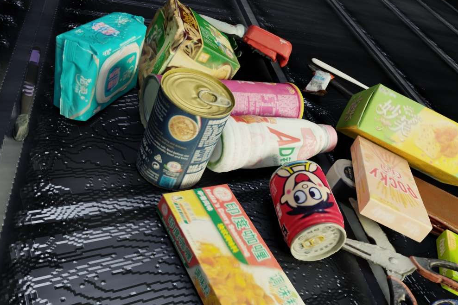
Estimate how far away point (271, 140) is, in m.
0.512
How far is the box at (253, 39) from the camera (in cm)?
71.7
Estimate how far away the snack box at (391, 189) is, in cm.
54.5
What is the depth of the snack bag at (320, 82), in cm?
79.2
